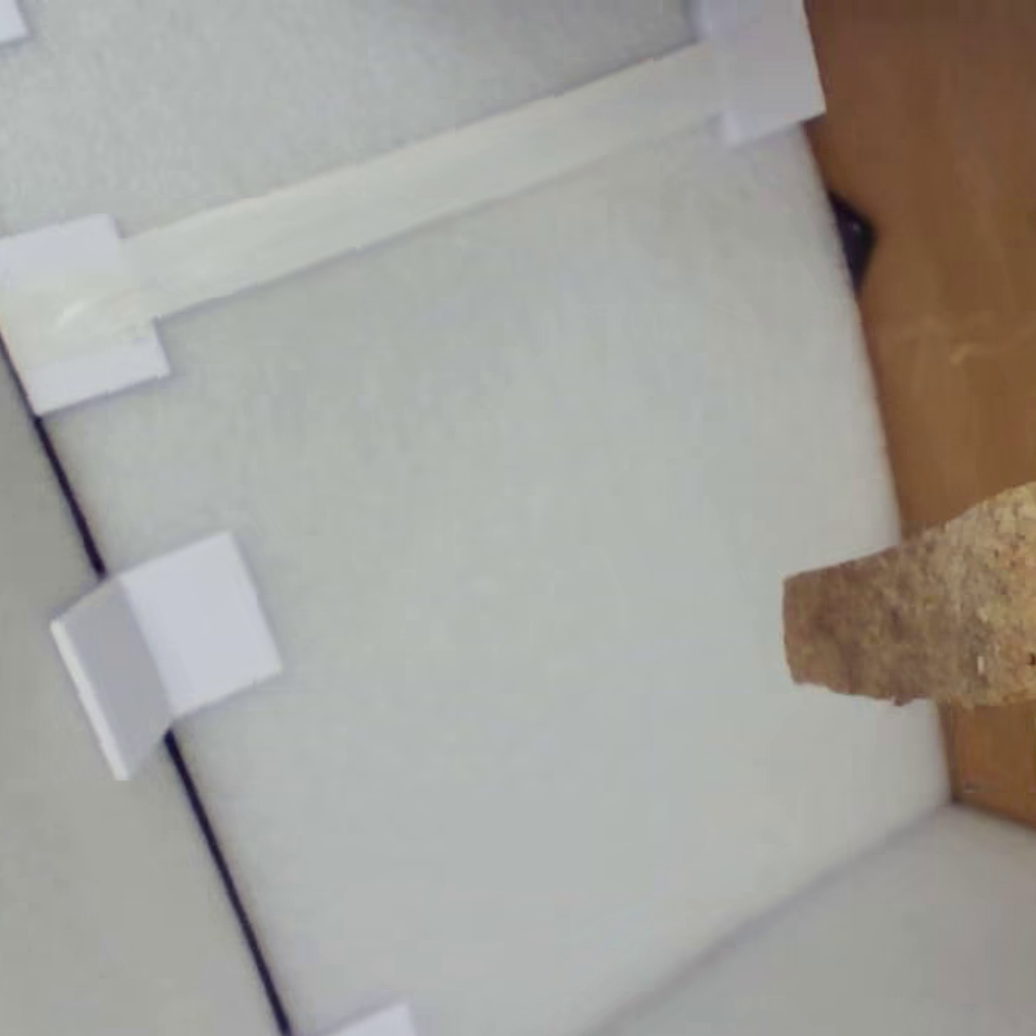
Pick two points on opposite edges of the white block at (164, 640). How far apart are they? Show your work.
Physical size ≈ 7.4 cm
Endpoints: (134, 569), (195, 710)
Size in pixels = √((195 - 134)² + (710 - 569)²) = 154 px
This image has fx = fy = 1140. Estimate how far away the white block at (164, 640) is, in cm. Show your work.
Depth = focal length × physical size / size in pixels = 1140 × 7.4 / 154 = 54.8 cm
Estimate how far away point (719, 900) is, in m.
0.676
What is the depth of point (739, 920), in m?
0.688
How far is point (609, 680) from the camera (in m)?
0.626
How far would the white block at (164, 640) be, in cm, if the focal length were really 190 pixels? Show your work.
Depth = focal length × physical size / size in pixels = 190 × 7.4 / 154 = 9.1 cm
